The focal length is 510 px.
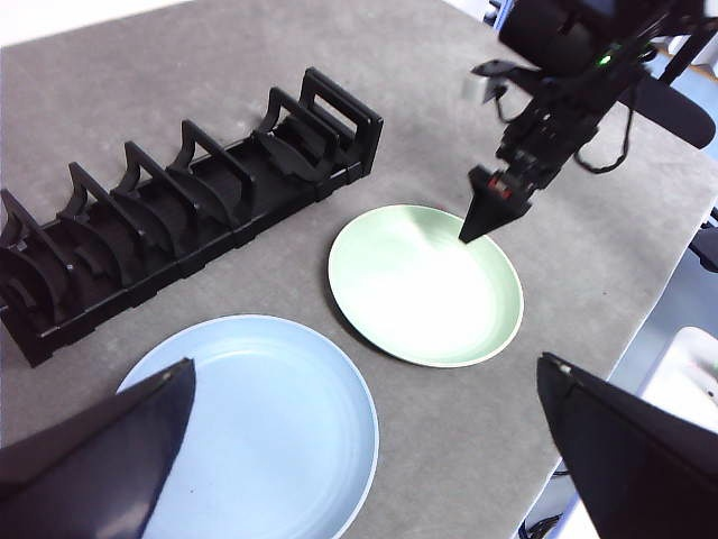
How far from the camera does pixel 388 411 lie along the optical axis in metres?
0.436

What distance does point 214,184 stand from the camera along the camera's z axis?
534 millimetres

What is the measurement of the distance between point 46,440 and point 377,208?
0.512 metres

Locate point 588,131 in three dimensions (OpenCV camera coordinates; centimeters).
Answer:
(18.5, -11.6, 42.8)

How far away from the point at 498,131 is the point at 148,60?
485 millimetres

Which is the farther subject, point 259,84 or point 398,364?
point 259,84

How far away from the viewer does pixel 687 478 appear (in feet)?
0.267

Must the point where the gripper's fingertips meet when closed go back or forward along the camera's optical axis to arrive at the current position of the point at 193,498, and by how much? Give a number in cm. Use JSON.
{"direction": "forward", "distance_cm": 23.1}

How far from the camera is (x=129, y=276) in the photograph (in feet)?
1.439

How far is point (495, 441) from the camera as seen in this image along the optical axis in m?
0.437

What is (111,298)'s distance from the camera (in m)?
0.429

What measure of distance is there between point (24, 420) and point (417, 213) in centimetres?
41.2

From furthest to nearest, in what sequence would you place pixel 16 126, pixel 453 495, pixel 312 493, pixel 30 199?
pixel 16 126, pixel 30 199, pixel 453 495, pixel 312 493

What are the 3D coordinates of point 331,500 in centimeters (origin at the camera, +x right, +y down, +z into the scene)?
(-2.6, 16.8, 37.4)

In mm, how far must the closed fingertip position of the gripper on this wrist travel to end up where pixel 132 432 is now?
56

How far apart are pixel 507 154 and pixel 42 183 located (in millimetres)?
457

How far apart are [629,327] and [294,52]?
584mm

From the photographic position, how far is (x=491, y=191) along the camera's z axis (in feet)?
1.577

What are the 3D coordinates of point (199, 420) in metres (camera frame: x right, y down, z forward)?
(-0.130, 0.116, 0.395)

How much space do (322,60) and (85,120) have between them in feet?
1.113

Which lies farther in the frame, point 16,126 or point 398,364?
point 16,126

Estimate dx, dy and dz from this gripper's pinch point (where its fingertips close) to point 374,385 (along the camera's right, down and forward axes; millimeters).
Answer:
(6, 75, 316)

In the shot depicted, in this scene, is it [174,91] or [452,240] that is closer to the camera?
[452,240]

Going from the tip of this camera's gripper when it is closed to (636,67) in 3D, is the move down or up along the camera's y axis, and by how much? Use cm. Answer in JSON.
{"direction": "up", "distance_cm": 18.2}

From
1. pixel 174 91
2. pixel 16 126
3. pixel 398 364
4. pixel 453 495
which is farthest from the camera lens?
pixel 174 91

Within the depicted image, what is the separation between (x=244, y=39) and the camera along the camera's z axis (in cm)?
74.8

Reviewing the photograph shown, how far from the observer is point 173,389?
116mm
